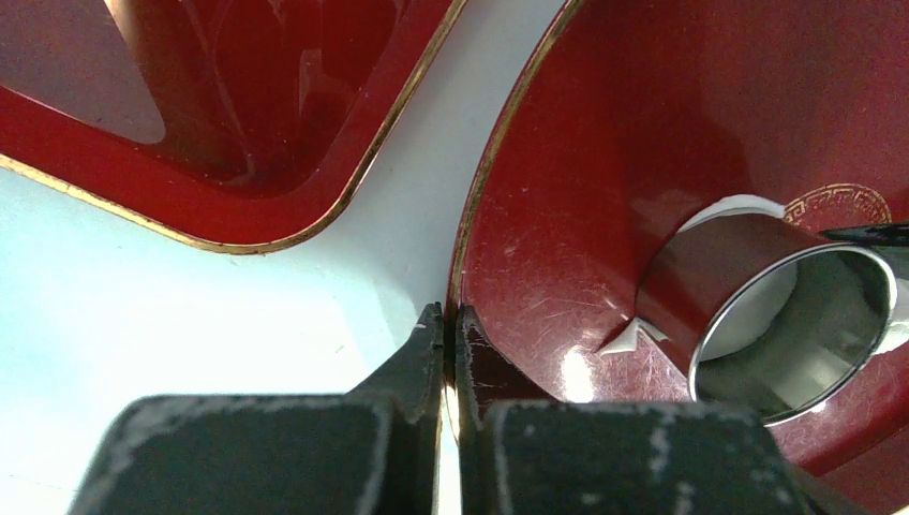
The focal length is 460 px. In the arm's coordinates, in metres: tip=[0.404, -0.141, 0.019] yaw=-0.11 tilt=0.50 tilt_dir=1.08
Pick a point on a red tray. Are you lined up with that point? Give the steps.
Red tray: pixel (199, 112)
Going straight down, the gripper lands at: (449, 307)
Offset right in the image: about -0.064 m
Offset up in the image: about 0.065 m
Image right, in the arm's axes = (cos(yaw), sin(yaw)) = (cos(-0.11), sin(-0.11)) = (0.994, -0.110)
Image up, in the arm's axes = (-sin(yaw), cos(yaw)) = (0.110, 0.994)
Move = offset right * image right + offset up * image up = -0.064 * (0.994, -0.110) + 0.065 * (0.110, 0.994) = (-0.056, 0.072) m
New position = tip + move = (0.404, -0.141) + (-0.056, 0.072) = (0.348, -0.069) m
Distance to move = sqrt((-0.056)^2 + 0.072^2) = 0.091 m
Lined up (within 0.02 m)? 0.091 >= 0.02, so no
